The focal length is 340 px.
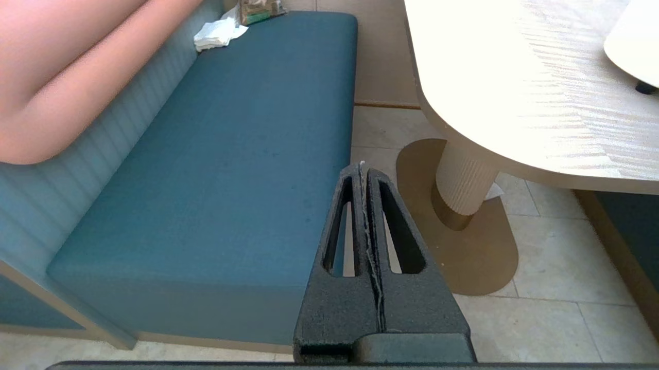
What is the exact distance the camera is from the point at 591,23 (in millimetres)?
587

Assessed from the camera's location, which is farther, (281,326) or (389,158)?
(389,158)

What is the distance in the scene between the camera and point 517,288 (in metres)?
1.04

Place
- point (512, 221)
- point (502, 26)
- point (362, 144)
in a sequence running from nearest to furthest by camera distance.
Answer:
1. point (502, 26)
2. point (512, 221)
3. point (362, 144)

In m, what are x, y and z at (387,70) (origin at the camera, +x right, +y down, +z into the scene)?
(0.265, -0.561, 1.582)

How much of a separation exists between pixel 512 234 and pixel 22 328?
152.5 centimetres

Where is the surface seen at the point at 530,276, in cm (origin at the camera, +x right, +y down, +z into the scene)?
(63.4, 28.2, 106.0)

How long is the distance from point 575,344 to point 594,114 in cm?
81.2

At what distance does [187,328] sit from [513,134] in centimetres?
79.7

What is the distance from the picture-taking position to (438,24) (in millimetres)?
571

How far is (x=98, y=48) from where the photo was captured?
636 millimetres

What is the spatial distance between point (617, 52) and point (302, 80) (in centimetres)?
74.6

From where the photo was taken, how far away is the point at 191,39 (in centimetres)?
110.2

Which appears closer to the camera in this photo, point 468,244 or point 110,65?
point 110,65

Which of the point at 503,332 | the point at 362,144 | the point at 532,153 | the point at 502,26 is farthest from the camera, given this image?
the point at 362,144

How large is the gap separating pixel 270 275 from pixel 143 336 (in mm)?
531

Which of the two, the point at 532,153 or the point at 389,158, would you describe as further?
the point at 389,158

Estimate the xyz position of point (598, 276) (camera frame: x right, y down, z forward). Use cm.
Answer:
(85.4, 28.3, 105.9)

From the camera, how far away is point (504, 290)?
1033 mm

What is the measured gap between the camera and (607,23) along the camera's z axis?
1.920 ft

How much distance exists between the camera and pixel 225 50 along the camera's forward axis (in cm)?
113.9

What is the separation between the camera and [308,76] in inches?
40.48

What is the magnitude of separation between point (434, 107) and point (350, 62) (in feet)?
2.51
